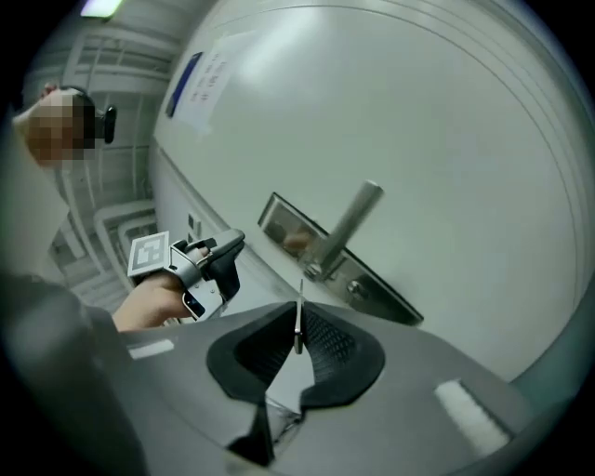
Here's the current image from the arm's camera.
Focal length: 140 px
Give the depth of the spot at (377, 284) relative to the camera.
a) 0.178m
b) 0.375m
a

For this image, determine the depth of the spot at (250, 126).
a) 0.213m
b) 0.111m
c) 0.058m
a

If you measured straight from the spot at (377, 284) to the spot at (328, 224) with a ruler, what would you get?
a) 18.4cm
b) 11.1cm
b

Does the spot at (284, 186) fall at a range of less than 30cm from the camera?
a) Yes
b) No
a

